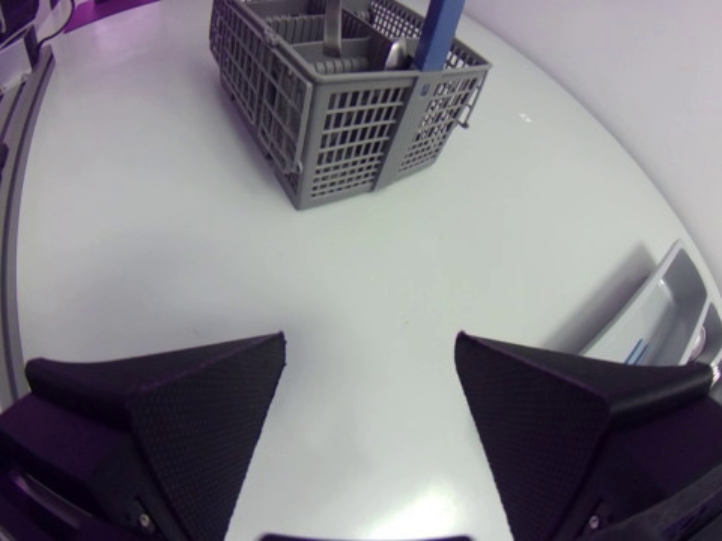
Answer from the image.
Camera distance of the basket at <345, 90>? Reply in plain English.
Close to 16.8 cm.

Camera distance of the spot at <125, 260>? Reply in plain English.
The spot at <125, 260> sits about 20.3 cm away.

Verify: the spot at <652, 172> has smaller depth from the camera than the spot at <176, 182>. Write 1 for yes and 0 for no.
0

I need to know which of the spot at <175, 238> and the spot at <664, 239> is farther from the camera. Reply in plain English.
Looks like the spot at <664, 239>.

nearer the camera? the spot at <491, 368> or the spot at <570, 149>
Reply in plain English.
The nearer one is the spot at <491, 368>.

